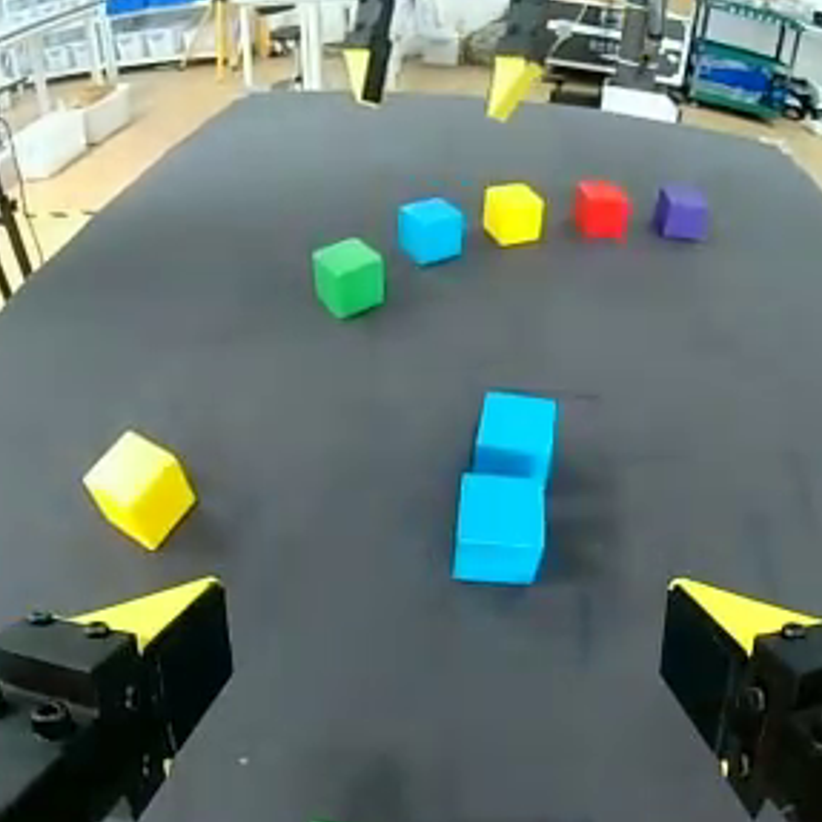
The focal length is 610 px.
**Question:** Someone ordered these by distance from the lens, farthest first: the small green cube at <350, 270>, then the small blue cube at <496, 511>. Is that wrong or correct?
A. correct B. wrong
**Answer:** A

**Question:** In OpenGL-style texture coordinates with v = 0 at the bottom of the image, which has the smaller v, the small green cube at <350, 270> or the small blue cube at <496, 511>?
A. the small green cube B. the small blue cube
**Answer:** B

**Question:** Counting pixel rows from the top of the image, which of the purple cube at <683, 213> or the small blue cube at <496, 511> has the higher row index?
A. the purple cube B. the small blue cube
**Answer:** B

**Question:** Which sideways nudge to the purple cube at <683, 213> is the risky one with the small blue cube at <496, 511> nearby, right or left from the camera's view?
A. right B. left
**Answer:** B

**Question:** Would rotating the camera to the right push the purple cube at <683, 213> further from the centre of view?
A. no B. yes
**Answer:** A

**Question:** Which way, left or right in the camera view, would the small blue cube at <496, 511> need to slide to close the horizontal gap with the small green cube at <350, 270>?
A. right B. left
**Answer:** B

